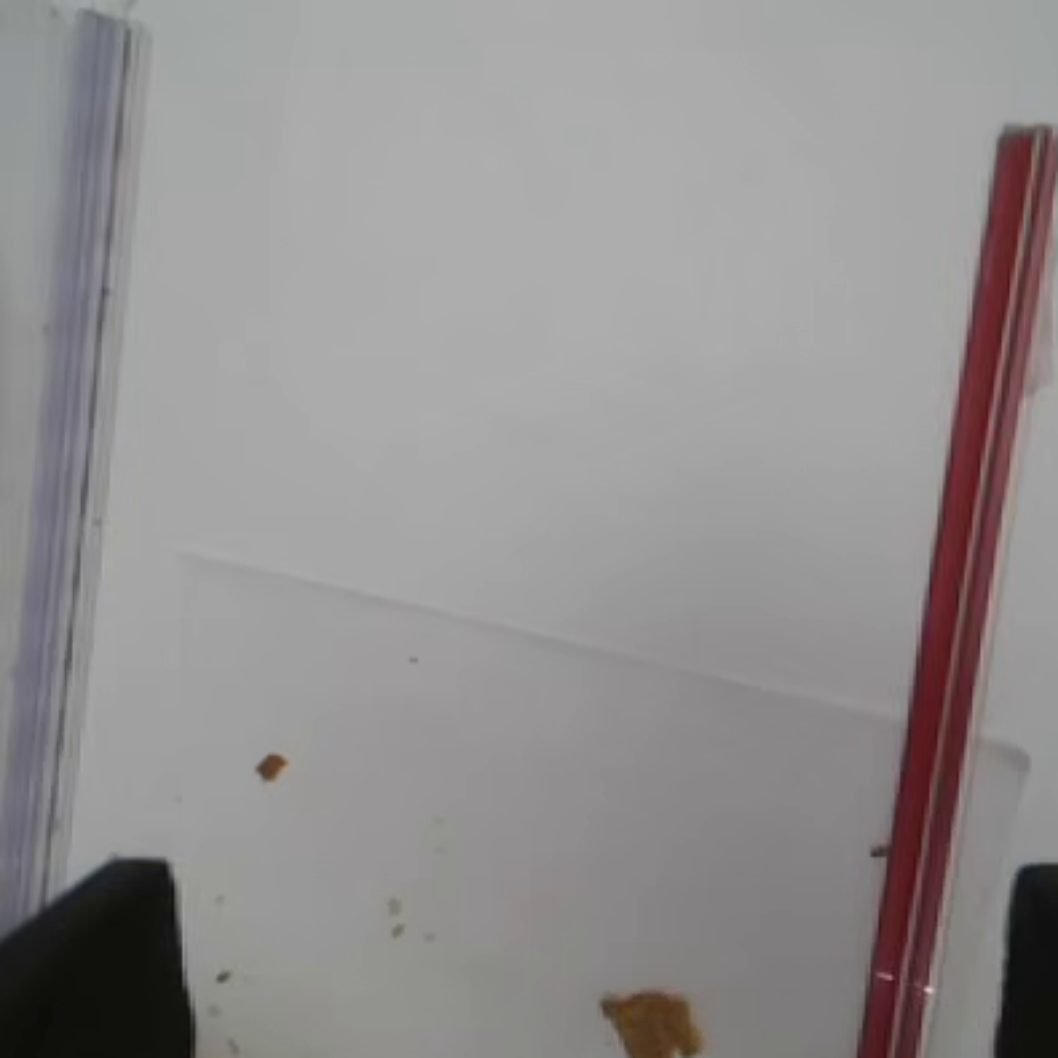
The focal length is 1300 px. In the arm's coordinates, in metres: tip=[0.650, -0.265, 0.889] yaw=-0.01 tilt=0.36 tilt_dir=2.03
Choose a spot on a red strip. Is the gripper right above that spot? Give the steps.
Red strip: at (1027, 159)
Spot straight below the gripper: (699, 749)
Offset right in the image ~ 0.053 m
Offset up in the image ~ 0.103 m
Image right, in the arm's axes = (cos(yaw), sin(yaw)) = (cos(-0.01), sin(-0.01)) = (1.000, -0.010)
Image up, in the arm's axes = (-sin(yaw), cos(yaw)) = (0.010, 1.000)
Move = offset right * image right + offset up * image up = 0.053 * (1.000, -0.010) + 0.103 * (0.010, 1.000) = (0.054, 0.102) m
Target = tip + move = (0.650, -0.265) + (0.054, 0.102) = (0.704, -0.163) m
Length of the move = sqrt(0.054**2 + 0.102**2) = 0.115 m
Lined up (within 0.02 m)? 0.115 >= 0.02, so no
